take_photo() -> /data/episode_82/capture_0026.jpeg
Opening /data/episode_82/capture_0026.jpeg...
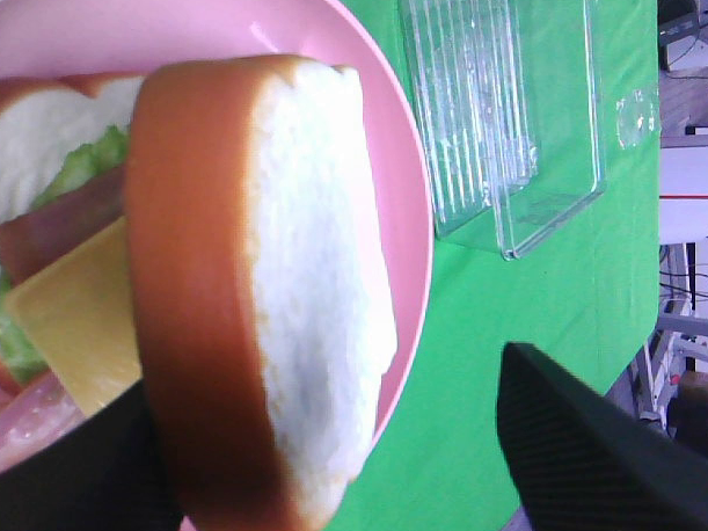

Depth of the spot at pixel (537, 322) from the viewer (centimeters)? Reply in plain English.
The spot at pixel (537, 322) appears at a camera distance of 43.8 cm.

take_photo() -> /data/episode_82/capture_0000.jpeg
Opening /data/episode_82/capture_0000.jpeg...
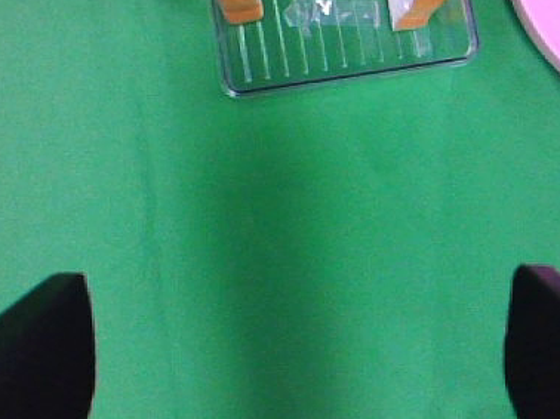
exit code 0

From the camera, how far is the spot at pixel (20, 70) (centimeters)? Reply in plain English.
The z-distance from the camera to the spot at pixel (20, 70) is 39.1 cm.

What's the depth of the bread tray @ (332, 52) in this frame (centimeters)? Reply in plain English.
Seen from the camera, the bread tray @ (332, 52) lies at a depth of 40.7 cm.

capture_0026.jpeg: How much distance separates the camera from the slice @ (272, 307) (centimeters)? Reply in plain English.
In camera coordinates, the slice @ (272, 307) has a depth of 7.9 cm.

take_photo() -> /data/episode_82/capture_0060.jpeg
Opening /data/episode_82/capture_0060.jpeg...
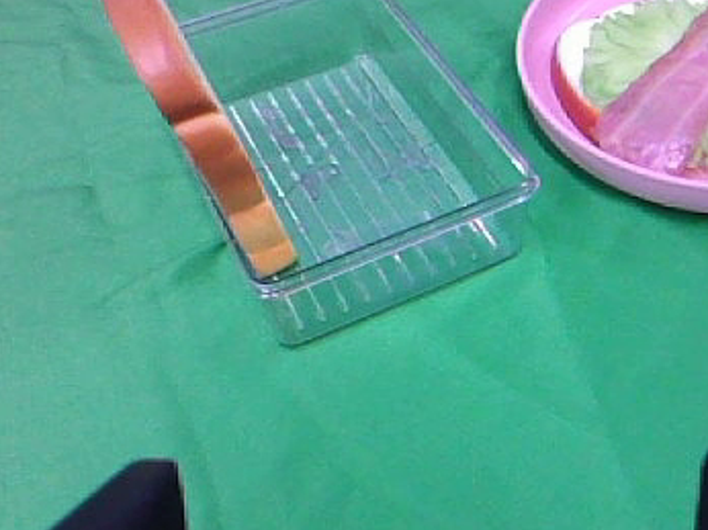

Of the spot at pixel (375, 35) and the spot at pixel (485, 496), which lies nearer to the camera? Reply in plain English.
Of the spot at pixel (375, 35) and the spot at pixel (485, 496), the shallower in depth is the spot at pixel (485, 496).

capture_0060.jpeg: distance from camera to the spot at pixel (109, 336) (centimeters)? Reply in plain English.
In camera coordinates, the spot at pixel (109, 336) has a depth of 46.4 cm.

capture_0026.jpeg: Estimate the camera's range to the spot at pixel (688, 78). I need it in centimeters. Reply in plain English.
Seen from the camera, the spot at pixel (688, 78) lies at a depth of 304.6 cm.

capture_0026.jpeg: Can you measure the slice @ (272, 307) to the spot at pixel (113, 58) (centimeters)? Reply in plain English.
The direct distance between the slice @ (272, 307) and the spot at pixel (113, 58) works out to 12.7 cm.

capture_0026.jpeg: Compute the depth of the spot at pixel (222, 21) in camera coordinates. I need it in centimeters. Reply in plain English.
The camera is separated from the spot at pixel (222, 21) by 19.4 cm.

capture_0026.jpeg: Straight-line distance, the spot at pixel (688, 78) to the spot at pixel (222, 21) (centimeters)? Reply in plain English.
Between the spot at pixel (688, 78) and the spot at pixel (222, 21), the distance is 351.3 cm.

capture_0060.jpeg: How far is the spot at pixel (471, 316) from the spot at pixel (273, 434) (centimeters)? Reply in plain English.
Straight-line distance, the spot at pixel (471, 316) to the spot at pixel (273, 434): 10.2 cm.

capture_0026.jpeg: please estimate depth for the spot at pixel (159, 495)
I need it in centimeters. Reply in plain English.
The spot at pixel (159, 495) sits 9.5 cm from the camera.

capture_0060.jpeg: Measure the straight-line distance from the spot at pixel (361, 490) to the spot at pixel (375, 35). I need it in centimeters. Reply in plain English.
distance from the spot at pixel (361, 490) to the spot at pixel (375, 35) is roughly 26.3 cm

